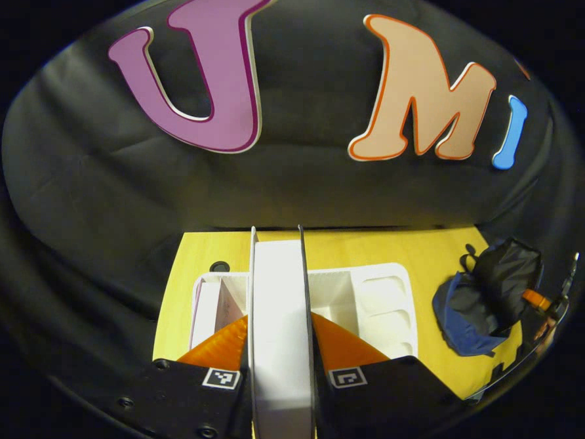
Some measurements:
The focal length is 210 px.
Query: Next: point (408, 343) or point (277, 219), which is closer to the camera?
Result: Looks like point (408, 343).
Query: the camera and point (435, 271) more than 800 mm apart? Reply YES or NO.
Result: NO.
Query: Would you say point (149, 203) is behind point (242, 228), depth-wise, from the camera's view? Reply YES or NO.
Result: NO.
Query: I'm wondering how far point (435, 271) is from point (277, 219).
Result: It comes to 494 mm.
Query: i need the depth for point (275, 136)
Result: About 313 mm.
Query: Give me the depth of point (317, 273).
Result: Looks like 319 mm.
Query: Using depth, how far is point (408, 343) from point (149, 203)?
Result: I'd say 628 mm.
